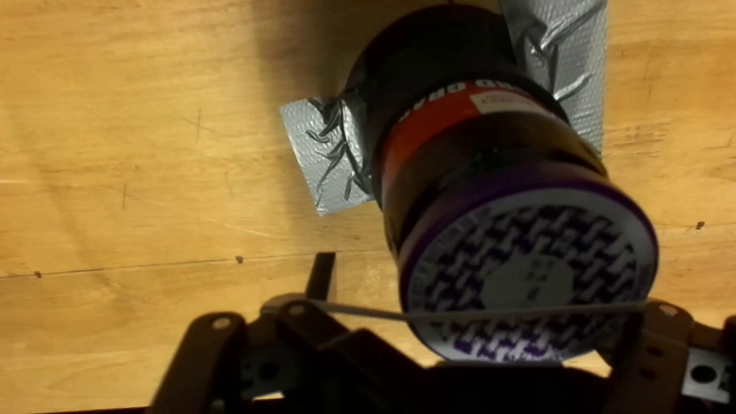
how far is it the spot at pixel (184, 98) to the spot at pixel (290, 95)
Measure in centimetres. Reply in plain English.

My estimate is 5.5 cm.

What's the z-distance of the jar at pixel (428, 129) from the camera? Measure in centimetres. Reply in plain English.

I'd say 13.2 cm.

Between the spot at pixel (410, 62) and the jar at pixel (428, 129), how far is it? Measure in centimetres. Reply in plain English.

They're about 6.1 cm apart.

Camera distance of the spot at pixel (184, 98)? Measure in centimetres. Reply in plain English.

Around 22.0 cm.

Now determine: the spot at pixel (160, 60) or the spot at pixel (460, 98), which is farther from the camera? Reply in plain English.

The spot at pixel (160, 60) sits farther back.

